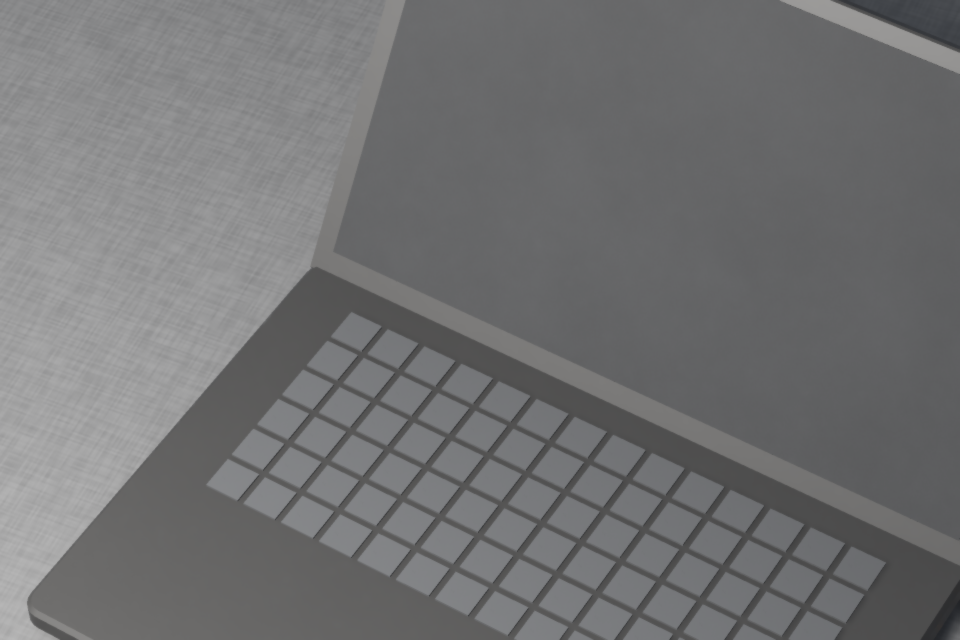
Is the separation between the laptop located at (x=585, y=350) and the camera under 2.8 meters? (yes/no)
yes
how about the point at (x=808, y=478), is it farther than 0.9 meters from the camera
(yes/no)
yes
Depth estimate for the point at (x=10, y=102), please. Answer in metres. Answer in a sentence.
Along the camera's viewing axis, the point at (x=10, y=102) is 1.61 meters out.
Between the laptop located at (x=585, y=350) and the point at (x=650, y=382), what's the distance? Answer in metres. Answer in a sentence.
The distance from the laptop located at (x=585, y=350) to the point at (x=650, y=382) is 0.03 meters.
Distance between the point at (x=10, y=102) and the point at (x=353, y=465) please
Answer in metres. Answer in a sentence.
Going straight from the point at (x=10, y=102) to the point at (x=353, y=465) covers 0.28 meters.
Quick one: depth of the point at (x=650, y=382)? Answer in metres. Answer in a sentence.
From where the picture was taken, the point at (x=650, y=382) is about 1.46 meters away.
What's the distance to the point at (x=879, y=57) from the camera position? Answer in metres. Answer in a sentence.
From the lens, the point at (x=879, y=57) is about 1.39 meters away.
